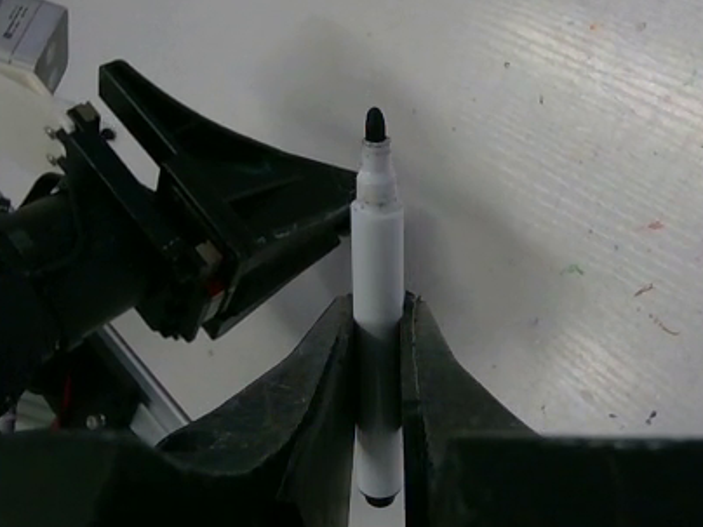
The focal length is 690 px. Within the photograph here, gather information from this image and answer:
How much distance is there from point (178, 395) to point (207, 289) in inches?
8.00

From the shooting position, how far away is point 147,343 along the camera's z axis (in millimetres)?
482

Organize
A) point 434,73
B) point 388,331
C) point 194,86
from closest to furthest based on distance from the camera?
point 388,331 < point 434,73 < point 194,86

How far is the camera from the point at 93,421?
1.608 ft

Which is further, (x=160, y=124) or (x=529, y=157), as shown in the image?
(x=529, y=157)

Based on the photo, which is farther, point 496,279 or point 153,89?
point 496,279

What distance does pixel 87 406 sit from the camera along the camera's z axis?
49.8 cm

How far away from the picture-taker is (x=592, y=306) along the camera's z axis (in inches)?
11.47

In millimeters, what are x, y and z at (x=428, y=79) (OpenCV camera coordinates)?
(40, -95, 346)

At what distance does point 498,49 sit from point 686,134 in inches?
3.91

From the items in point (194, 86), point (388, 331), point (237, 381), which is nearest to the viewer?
point (388, 331)

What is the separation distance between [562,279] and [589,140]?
0.207 ft

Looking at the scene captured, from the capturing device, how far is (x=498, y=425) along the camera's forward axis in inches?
3.22

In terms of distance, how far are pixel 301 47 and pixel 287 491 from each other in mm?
369

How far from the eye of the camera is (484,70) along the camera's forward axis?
326mm

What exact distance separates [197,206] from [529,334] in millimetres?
157

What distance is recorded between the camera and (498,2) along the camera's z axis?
32.2 cm

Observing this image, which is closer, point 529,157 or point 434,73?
point 529,157

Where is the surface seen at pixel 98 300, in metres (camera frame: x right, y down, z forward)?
(-0.095, 0.014, 0.267)

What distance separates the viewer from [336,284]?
380mm

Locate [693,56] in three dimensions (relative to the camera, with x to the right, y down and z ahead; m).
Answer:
(0.141, -0.085, 0.267)

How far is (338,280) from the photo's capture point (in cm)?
37.9

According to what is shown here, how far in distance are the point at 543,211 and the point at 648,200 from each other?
1.84 inches
